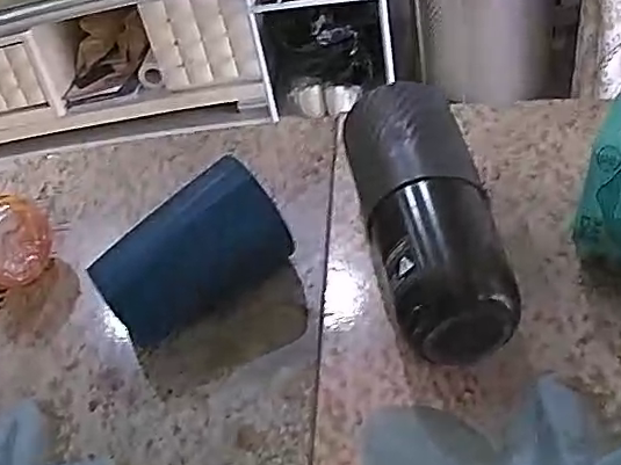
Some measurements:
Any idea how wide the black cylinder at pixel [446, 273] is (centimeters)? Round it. 7 centimeters.
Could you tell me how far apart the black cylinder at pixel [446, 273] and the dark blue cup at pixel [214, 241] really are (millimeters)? 142 millimeters.
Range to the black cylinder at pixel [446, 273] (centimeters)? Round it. 36 centimeters.
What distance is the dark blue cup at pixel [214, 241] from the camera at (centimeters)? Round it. 42 centimeters.
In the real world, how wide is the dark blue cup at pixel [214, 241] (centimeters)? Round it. 7 centimeters.
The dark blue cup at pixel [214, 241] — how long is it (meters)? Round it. 0.11 meters.
